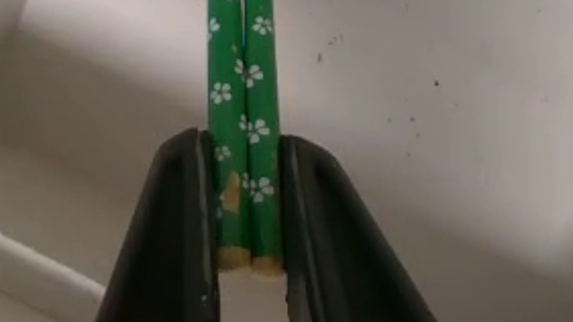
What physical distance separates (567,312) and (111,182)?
233mm

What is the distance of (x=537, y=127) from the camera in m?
0.332

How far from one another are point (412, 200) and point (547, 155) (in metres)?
0.065

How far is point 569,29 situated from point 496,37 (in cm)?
3.2

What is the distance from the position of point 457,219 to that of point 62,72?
0.212 meters

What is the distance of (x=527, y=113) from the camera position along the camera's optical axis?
0.330m

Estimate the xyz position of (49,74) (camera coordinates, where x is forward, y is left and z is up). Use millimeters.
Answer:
(331, 123, 45)

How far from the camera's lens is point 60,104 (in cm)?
33.2

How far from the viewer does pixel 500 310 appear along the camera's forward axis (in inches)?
13.61

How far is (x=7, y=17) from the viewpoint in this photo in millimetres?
311

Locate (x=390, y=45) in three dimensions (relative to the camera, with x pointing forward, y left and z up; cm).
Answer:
(32.7, -4.8, 5.5)

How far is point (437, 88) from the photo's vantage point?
1.081 feet

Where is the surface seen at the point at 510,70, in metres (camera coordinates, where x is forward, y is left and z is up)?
(0.327, -0.103, 0.042)

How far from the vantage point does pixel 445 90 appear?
0.330 meters

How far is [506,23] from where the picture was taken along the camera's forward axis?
1.063 ft

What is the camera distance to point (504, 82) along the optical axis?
32.8cm

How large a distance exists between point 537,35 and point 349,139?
0.097 meters
